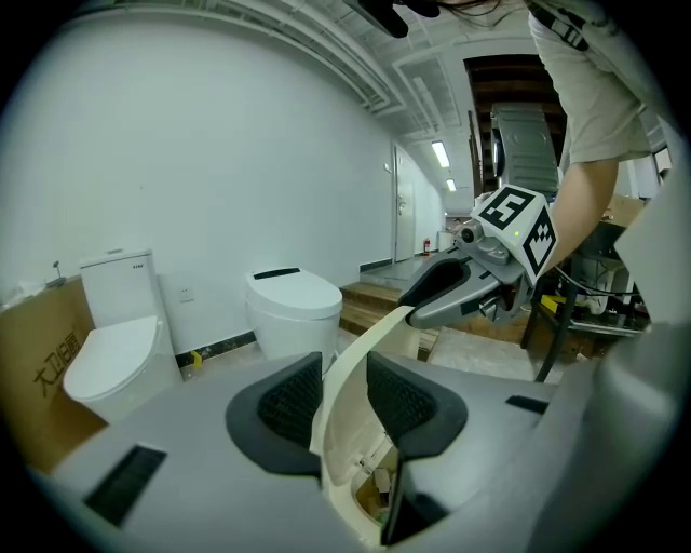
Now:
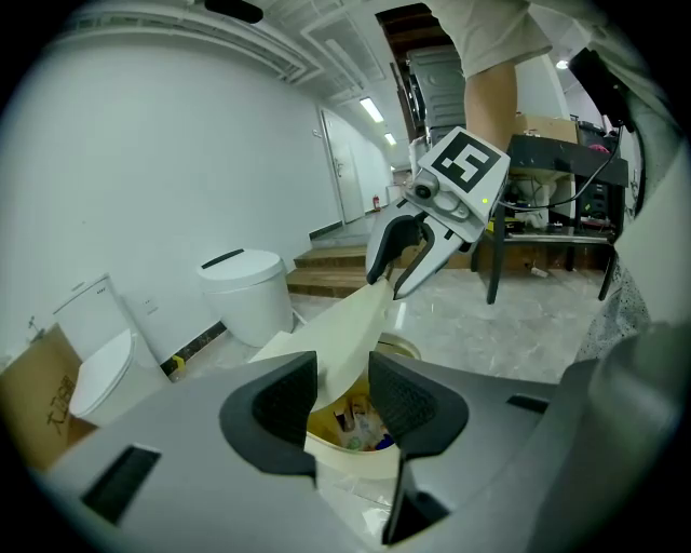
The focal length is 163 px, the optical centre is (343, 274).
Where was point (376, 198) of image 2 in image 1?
[427, 241]
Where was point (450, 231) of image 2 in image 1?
moved
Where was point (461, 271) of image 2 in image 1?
[511, 346]
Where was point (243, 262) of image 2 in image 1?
[300, 287]
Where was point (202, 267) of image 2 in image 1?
[254, 276]
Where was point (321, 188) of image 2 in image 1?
[380, 223]
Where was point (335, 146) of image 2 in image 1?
[401, 183]
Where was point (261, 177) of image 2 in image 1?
[330, 200]
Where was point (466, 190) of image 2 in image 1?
moved
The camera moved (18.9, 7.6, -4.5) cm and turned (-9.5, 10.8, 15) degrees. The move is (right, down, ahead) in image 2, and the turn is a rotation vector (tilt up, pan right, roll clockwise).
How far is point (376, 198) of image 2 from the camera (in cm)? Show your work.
Match in image 1: (427, 241)
Lens distortion: small
Corrected for the turn = (427, 241) rotated by (9.5, -10.8, -15) degrees = (381, 198)
Parallax in x = 381 − 376 = 5 px, too small to triangulate
Estimated depth ≈ 407.2 cm
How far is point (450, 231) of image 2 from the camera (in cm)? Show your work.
Match in image 1: it moved, so can't triangulate
Estimated depth ≈ 16.3 cm
